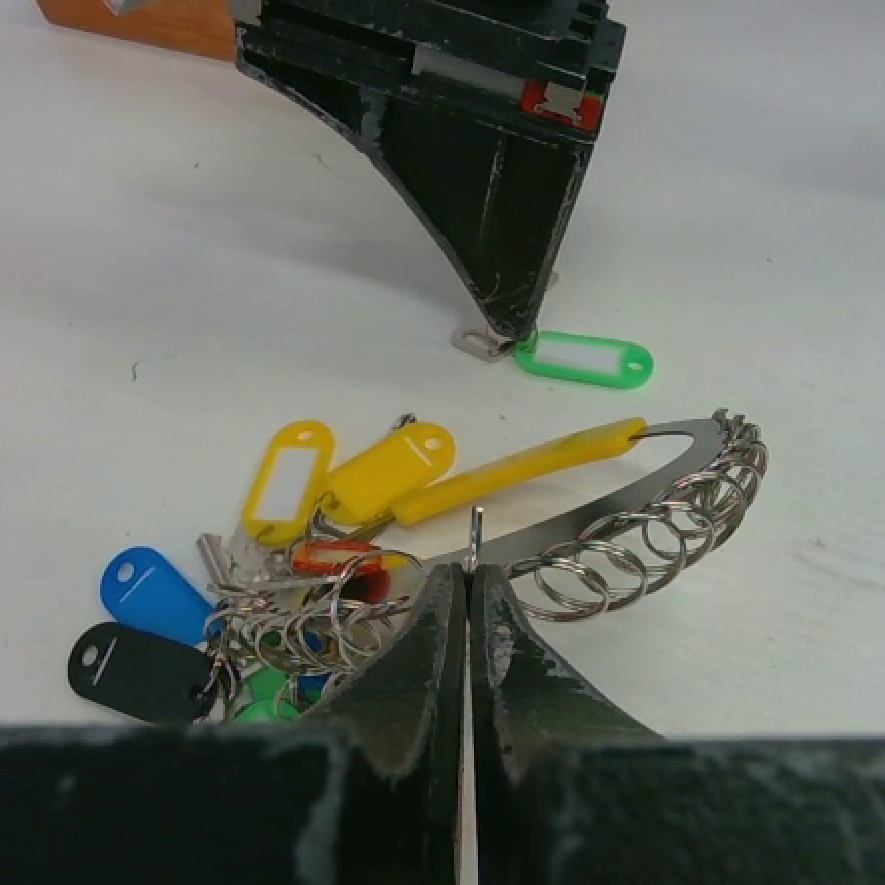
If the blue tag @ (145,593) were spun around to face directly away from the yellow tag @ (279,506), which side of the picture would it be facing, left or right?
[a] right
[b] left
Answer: [b]
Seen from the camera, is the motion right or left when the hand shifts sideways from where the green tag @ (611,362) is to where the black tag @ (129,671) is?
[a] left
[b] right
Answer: [a]
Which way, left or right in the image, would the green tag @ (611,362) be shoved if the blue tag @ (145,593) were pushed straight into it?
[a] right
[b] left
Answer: [a]
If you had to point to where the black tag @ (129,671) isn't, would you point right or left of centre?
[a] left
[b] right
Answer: [b]
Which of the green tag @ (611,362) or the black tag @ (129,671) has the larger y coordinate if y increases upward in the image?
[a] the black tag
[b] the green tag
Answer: [b]
